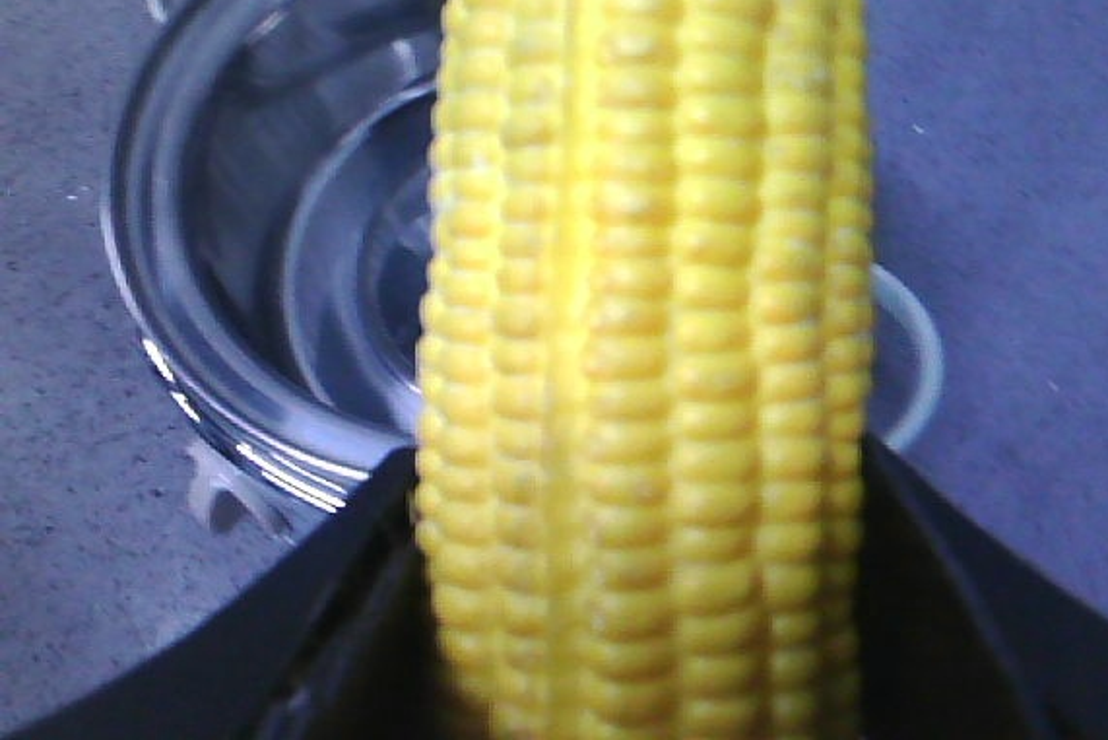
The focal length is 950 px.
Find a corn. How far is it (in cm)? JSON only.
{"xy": [645, 352], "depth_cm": 8.3}
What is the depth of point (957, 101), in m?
0.478
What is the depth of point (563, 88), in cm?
8.7
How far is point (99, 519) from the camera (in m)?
0.377
